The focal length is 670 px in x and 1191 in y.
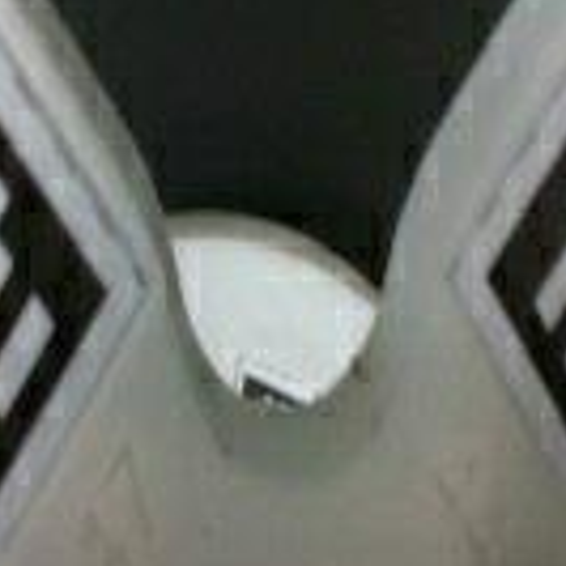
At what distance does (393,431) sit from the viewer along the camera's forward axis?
69mm

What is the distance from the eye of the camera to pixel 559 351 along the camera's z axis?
0.221 ft

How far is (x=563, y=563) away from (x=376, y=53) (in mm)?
135

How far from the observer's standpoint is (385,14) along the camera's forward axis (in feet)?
0.642

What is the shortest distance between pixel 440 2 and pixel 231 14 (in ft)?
0.196

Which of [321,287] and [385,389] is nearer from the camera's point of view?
[385,389]

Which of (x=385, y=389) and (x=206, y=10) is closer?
(x=385, y=389)

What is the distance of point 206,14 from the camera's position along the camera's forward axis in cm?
19.0

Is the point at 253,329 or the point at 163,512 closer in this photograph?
the point at 163,512

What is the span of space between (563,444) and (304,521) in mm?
26

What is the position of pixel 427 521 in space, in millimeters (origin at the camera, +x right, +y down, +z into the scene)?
(15, 14, 71)

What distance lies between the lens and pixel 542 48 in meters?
0.063

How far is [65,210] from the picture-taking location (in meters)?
0.060

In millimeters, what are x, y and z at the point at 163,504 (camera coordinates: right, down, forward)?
(-12, 13, 68)

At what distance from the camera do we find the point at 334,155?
0.659 ft

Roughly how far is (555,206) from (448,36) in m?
0.141

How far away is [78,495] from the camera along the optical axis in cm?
6.6

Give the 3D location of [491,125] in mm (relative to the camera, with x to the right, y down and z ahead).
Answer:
(19, -8, 64)

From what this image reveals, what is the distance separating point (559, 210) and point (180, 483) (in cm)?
3.9

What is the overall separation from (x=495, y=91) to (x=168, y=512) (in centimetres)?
3.9

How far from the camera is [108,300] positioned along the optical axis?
0.062 metres
